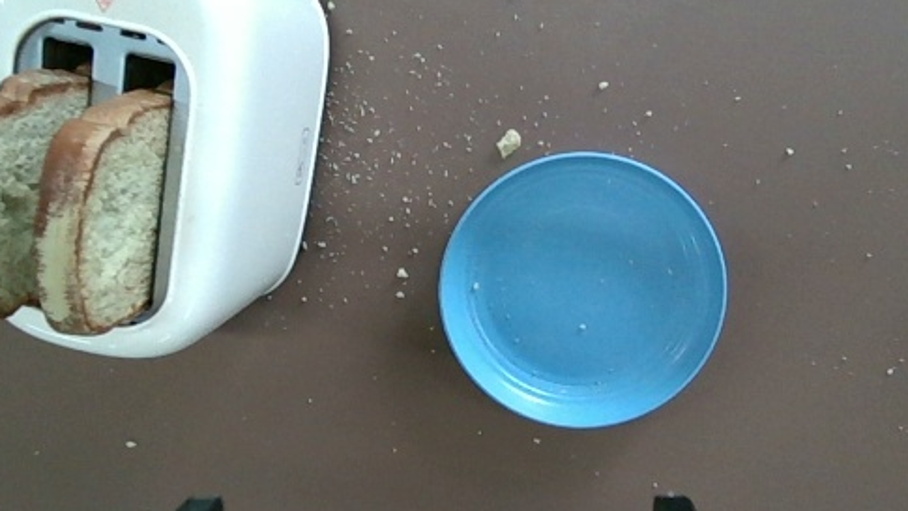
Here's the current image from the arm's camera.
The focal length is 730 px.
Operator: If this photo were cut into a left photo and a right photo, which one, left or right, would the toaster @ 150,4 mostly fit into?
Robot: left
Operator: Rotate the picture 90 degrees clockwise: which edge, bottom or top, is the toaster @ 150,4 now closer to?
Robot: top
